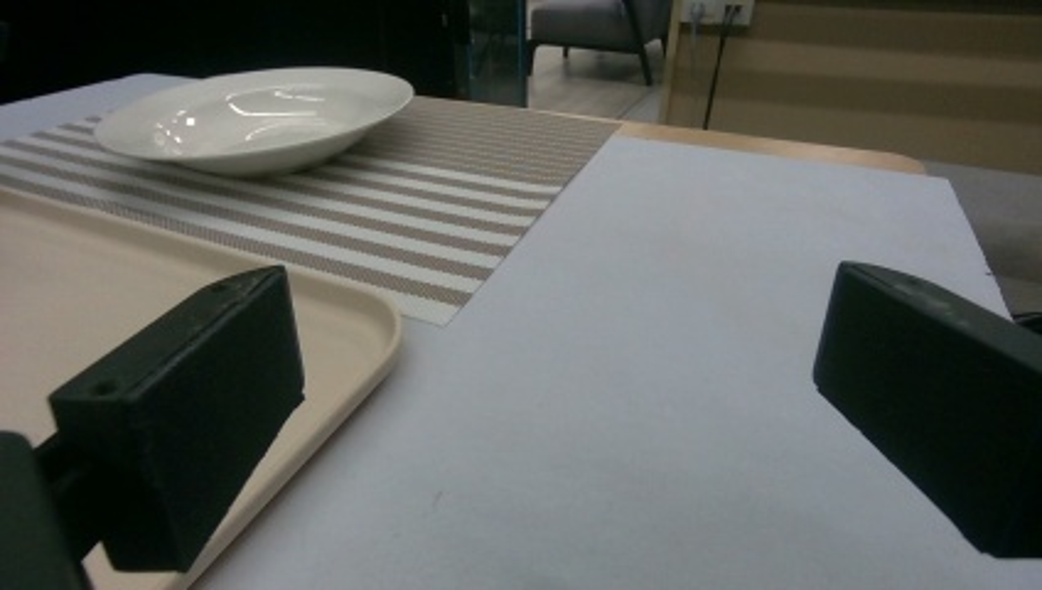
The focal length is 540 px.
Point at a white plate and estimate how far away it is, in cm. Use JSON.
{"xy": [259, 124], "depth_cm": 43.5}
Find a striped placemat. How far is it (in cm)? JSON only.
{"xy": [406, 217], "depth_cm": 31.3}
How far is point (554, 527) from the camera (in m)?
0.153
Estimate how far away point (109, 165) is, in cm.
38.9
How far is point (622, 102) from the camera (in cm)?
294.6
